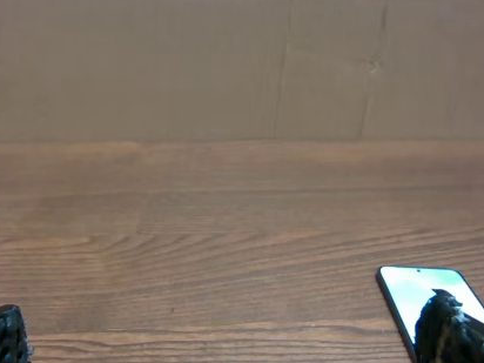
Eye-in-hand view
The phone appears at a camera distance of 33 cm.
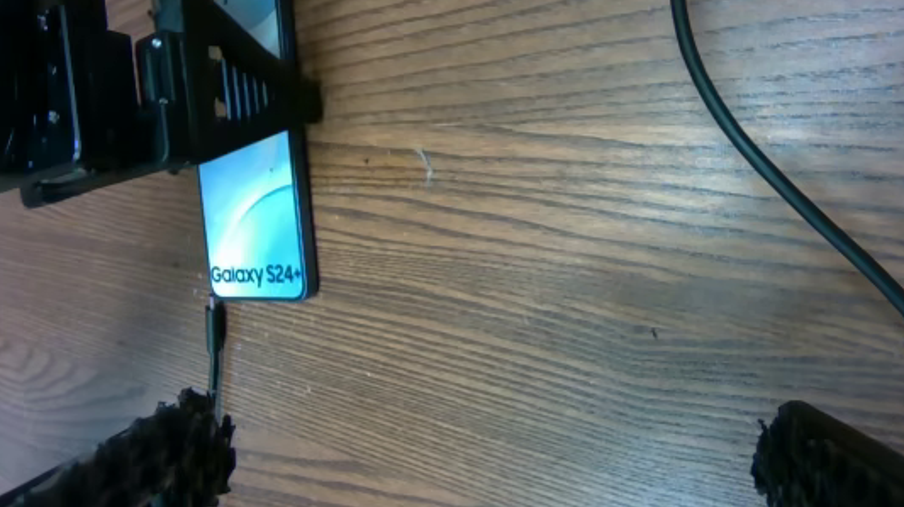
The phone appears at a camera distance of 27 cm.
